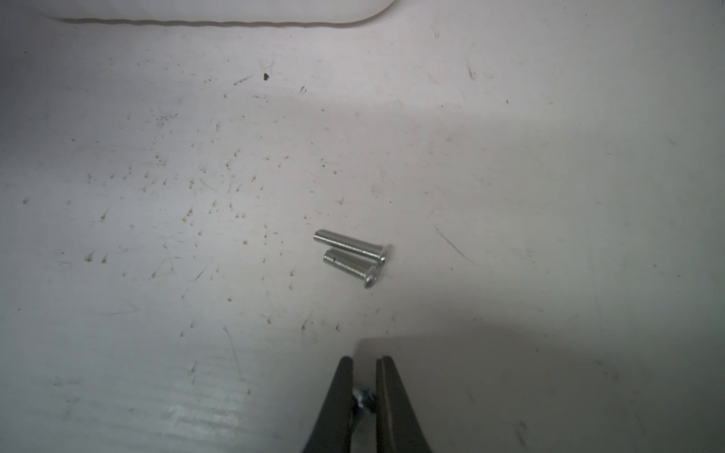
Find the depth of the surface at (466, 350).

~4.0 in

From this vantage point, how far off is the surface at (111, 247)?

~4.3 in

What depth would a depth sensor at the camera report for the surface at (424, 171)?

~4.8 in

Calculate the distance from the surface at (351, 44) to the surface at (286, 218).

~3.8 in

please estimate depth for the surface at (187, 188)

~4.6 in

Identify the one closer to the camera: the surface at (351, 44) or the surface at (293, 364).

the surface at (293, 364)

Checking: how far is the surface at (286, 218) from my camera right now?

~4.5 in

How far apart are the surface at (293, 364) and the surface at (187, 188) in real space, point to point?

~3.4 in

